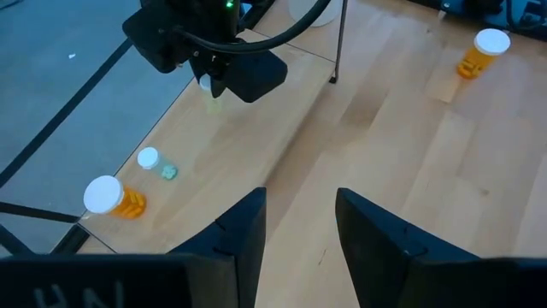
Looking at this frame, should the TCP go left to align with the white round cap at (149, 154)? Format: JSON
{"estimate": true}

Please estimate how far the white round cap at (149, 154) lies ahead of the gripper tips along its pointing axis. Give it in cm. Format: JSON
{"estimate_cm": 22.7}

